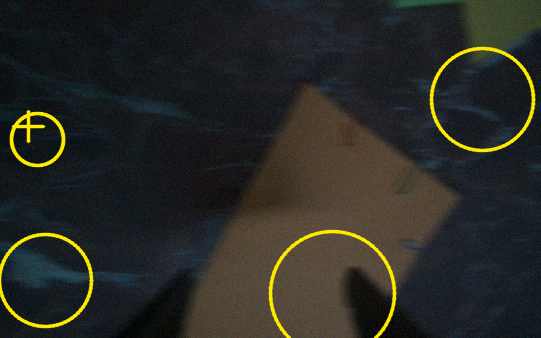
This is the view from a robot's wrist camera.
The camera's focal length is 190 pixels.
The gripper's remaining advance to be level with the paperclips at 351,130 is 6.7cm.
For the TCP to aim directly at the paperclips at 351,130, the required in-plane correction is 5.7cm right and 5.0cm up.
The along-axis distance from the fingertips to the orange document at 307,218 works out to 4.5cm.
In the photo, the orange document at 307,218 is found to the right of the gripper.
